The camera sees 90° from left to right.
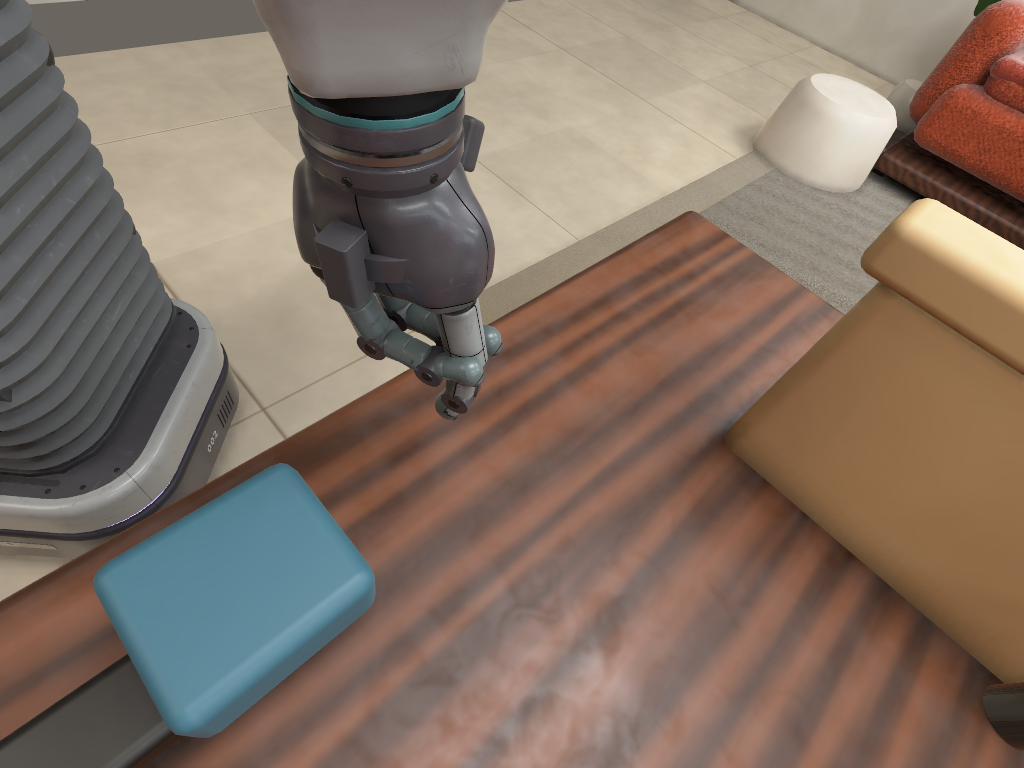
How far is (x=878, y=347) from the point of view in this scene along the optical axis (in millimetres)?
346

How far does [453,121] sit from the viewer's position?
6.89 inches

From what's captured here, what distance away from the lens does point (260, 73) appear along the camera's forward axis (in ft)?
6.915

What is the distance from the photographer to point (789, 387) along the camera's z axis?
1.341ft

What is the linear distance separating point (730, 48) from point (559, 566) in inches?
162.02

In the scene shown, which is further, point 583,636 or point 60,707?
point 583,636

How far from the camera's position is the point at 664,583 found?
392 mm

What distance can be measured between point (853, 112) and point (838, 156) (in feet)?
0.575

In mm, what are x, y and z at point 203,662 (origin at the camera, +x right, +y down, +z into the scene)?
(-133, 120, 220)

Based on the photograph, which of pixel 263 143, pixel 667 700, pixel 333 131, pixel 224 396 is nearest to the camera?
pixel 333 131

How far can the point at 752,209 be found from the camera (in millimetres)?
2177

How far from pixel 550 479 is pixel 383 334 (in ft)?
0.695

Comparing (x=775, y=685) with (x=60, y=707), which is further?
(x=775, y=685)

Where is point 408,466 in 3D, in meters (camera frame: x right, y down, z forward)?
(-0.082, 0.066, 0.408)

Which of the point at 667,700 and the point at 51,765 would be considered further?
the point at 667,700

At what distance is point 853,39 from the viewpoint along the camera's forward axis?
367.8 centimetres

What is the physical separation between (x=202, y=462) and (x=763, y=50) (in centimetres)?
422.5

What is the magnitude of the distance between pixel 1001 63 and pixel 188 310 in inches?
122.25

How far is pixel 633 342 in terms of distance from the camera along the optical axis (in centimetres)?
54.0

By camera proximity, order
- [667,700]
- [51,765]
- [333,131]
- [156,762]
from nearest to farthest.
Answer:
[333,131] → [51,765] → [156,762] → [667,700]

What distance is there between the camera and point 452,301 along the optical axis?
0.726 ft

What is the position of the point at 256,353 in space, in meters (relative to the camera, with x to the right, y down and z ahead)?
(-0.654, -0.078, 1.314)

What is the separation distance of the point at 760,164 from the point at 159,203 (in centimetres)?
247.9
